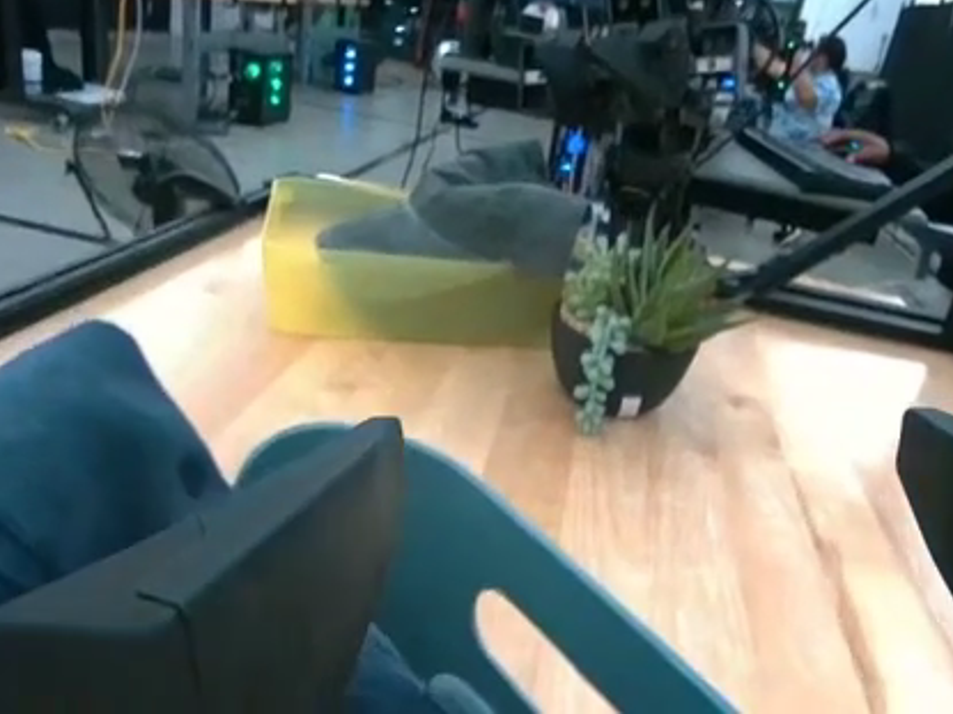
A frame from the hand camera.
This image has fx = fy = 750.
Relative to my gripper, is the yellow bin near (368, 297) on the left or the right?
left
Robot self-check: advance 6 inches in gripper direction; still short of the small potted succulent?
yes
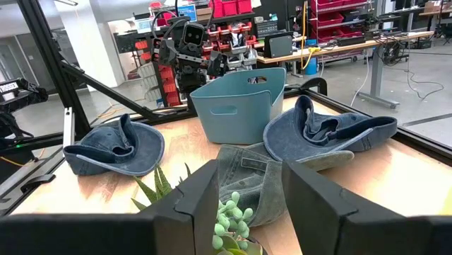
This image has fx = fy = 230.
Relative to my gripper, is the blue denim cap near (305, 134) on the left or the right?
right
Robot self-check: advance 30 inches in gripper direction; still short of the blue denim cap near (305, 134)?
no
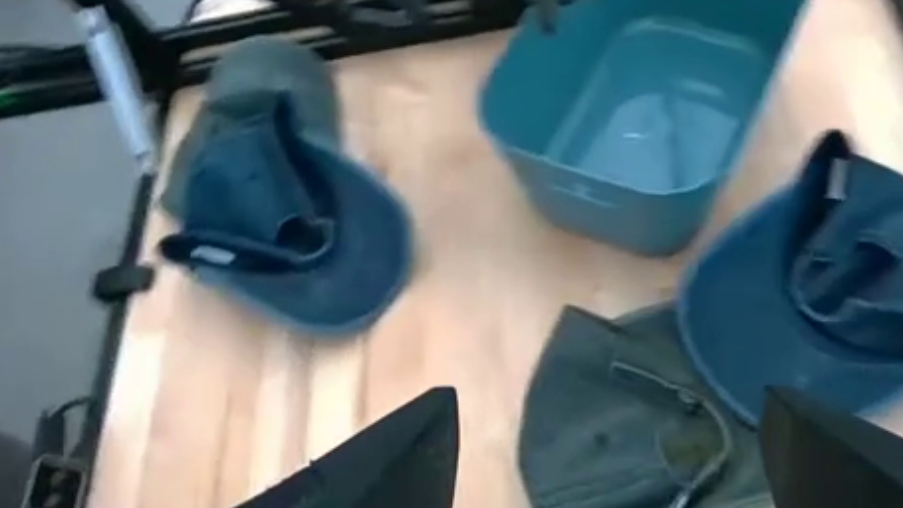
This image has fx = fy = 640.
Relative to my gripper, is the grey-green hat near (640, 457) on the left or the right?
right
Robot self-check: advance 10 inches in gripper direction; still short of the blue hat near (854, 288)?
yes
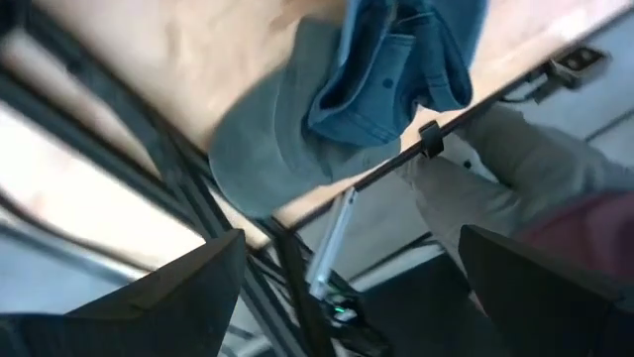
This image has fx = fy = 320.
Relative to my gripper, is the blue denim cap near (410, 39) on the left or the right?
right
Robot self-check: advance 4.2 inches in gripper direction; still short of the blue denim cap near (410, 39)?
yes
